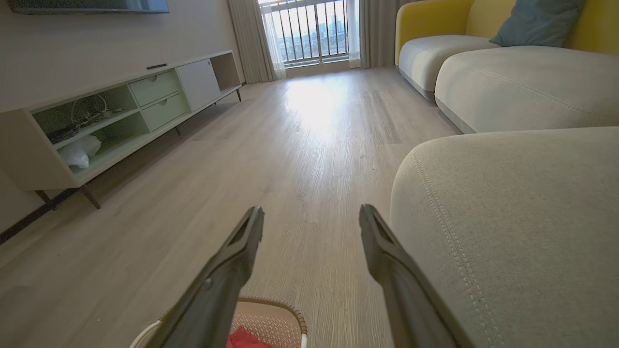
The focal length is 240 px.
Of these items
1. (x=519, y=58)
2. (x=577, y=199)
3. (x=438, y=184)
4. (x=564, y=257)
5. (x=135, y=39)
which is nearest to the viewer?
(x=564, y=257)

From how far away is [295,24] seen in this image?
10.549 feet

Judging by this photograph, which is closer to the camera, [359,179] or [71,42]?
[359,179]

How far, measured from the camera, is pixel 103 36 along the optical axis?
1.447 meters

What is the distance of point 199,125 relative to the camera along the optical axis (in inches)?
79.87

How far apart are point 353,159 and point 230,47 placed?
2.712 m

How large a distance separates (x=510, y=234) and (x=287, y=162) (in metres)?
1.059

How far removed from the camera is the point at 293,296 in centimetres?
61.7

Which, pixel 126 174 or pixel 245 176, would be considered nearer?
pixel 245 176

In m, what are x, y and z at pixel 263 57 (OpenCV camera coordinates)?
(-0.610, -1.586, 3.255)

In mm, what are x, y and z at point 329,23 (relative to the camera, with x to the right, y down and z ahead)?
(279, -2014, 3188)

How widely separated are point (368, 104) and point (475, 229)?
170.7 centimetres

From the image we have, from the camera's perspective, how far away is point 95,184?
137.1 centimetres

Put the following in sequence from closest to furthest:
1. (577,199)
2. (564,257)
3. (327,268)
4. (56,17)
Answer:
(564,257) < (577,199) < (327,268) < (56,17)

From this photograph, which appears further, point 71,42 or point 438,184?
point 71,42

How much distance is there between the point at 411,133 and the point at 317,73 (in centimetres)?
242.6

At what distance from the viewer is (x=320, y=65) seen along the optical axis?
3.346 m

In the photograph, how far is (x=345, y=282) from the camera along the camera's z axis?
2.050 ft

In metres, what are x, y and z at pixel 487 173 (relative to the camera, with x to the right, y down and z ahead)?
(0.256, -0.001, 0.341)

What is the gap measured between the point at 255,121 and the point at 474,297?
6.153 ft

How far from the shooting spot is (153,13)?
1763mm

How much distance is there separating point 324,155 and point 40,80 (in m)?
1.473

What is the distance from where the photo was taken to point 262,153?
4.544ft
